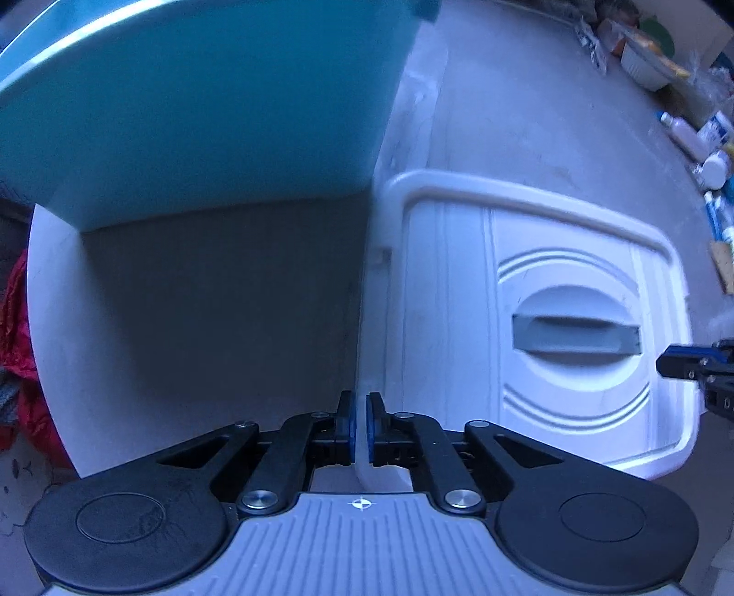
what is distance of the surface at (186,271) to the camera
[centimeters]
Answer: 21.9 centimeters
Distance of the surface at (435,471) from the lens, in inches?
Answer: 2.7 inches
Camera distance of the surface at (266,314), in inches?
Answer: 8.4 inches
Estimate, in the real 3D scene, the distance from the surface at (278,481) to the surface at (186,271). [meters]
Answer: 0.199 meters
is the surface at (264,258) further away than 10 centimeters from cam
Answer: Yes
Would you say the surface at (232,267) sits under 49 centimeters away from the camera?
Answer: Yes
